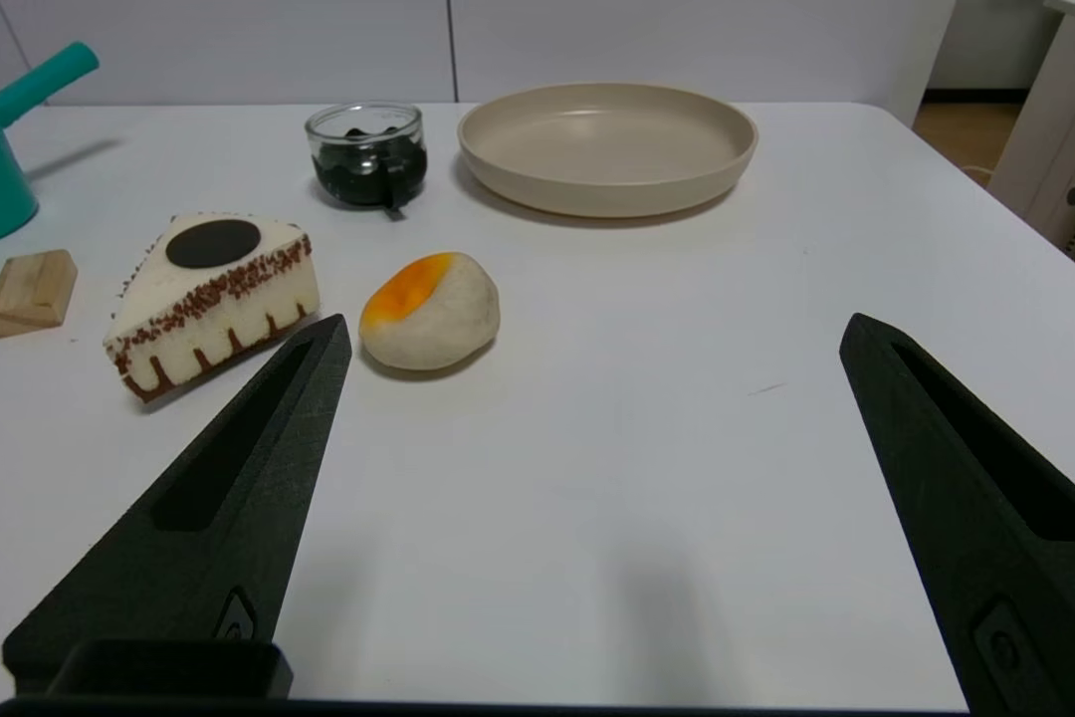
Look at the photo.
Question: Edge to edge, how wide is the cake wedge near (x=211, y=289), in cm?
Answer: 9.4 centimeters

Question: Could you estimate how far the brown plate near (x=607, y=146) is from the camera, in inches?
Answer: 20.2 inches

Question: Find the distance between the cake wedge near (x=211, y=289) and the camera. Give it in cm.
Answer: 27.4 centimeters

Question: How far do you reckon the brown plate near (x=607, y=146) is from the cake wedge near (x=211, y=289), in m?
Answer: 0.339 meters

